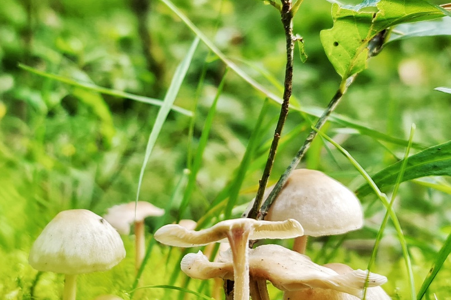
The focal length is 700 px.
range the brown stick at (286, 93) to the beige mushroom cap at (283, 270):
4.4 cm
the beige mushroom cap at (283, 270) tip-to-tip length:
4.6 cm
the brown stick at (286, 93) depth:
16.9 cm
